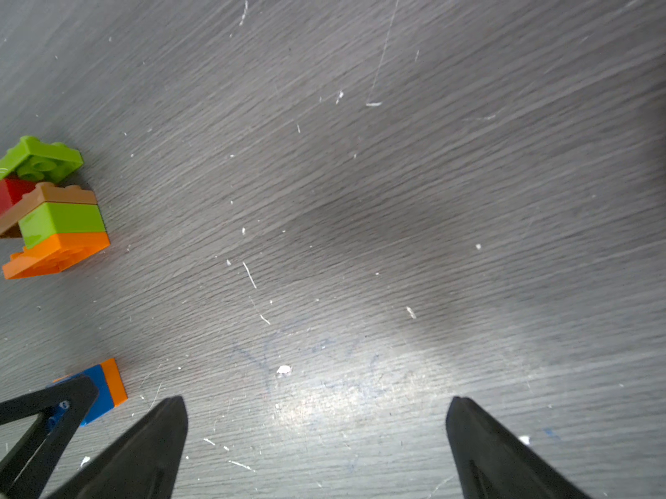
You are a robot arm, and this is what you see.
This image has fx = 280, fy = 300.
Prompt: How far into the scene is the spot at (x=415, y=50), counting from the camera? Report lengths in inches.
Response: 5.1 in

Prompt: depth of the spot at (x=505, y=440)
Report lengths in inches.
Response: 2.9 in

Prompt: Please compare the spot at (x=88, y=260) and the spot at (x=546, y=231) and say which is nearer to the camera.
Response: The spot at (x=546, y=231)

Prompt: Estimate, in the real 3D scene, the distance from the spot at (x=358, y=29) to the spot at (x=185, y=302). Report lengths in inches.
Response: 7.0 in

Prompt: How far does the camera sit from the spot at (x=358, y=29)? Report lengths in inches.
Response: 5.3 in

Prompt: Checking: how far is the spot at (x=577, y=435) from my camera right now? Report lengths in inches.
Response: 4.9 in

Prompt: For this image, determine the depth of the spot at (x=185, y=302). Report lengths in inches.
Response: 7.2 in

